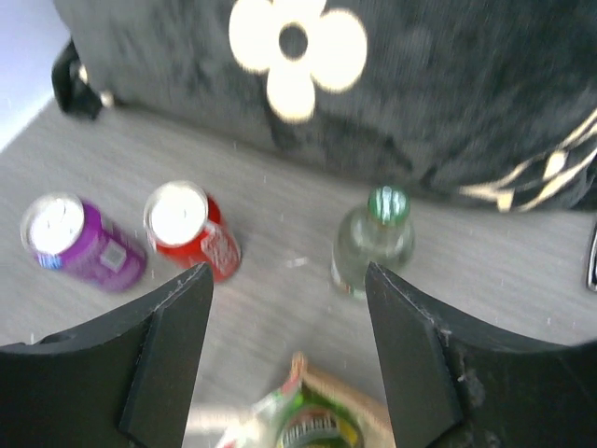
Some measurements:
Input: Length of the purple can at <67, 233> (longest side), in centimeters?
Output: 12.0 cm
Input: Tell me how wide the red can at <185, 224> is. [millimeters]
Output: 62 mm
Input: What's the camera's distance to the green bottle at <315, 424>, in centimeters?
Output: 20.9 cm
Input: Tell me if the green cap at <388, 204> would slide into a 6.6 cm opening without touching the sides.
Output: Yes
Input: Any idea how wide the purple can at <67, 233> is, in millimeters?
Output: 58 mm
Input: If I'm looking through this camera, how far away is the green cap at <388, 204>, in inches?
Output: 9.1 in
